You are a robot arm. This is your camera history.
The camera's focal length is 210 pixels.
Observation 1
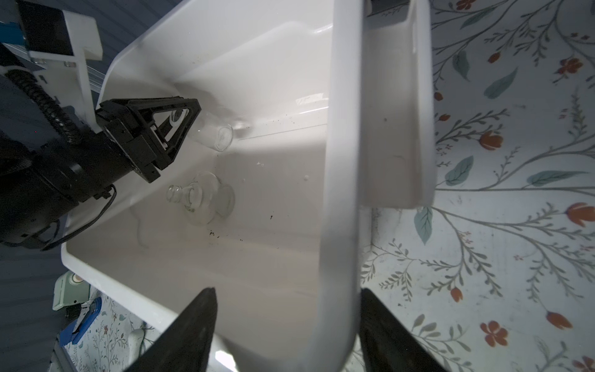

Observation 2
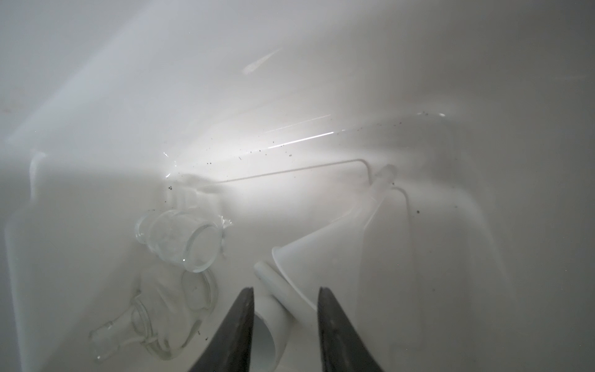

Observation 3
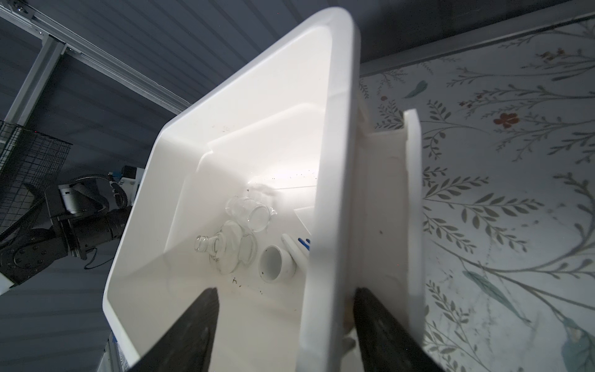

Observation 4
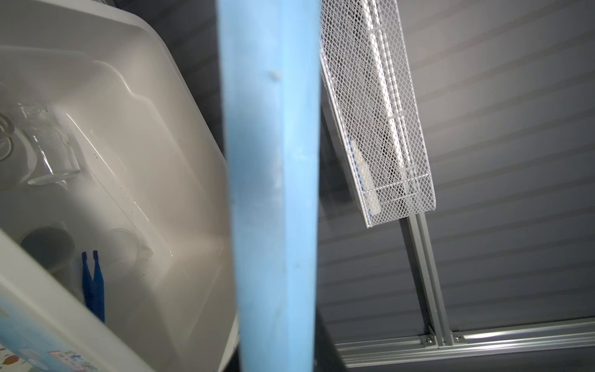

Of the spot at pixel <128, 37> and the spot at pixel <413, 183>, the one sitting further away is the spot at pixel <413, 183>.
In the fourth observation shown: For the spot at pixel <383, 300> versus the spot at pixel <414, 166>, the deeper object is the spot at pixel <383, 300>.
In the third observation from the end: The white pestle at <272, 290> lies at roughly 17.9 cm from the camera.
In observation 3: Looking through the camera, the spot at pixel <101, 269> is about 65.6 cm away.
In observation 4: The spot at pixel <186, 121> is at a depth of 30.4 cm.
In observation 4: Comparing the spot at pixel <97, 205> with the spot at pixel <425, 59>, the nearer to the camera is the spot at pixel <97, 205>.
